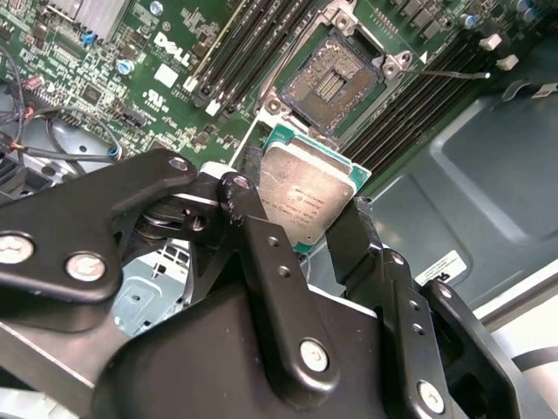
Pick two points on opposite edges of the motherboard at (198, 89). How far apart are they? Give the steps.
Physical size ≈ 33.0 cm
Edge pixels: (25, 89), (482, 89)
Size in pixels = 482 - 25 = 457 px
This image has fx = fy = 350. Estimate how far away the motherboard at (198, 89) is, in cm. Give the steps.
Depth = focal length · physical size / size in pixels = 350 · 33.0 / 457 = 25.3 cm
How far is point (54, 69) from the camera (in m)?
0.239
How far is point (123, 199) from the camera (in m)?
0.083
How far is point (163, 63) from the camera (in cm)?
23.9
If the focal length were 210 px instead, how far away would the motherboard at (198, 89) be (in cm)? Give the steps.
Depth = focal length · physical size / size in pixels = 210 · 33.0 / 457 = 15.2 cm
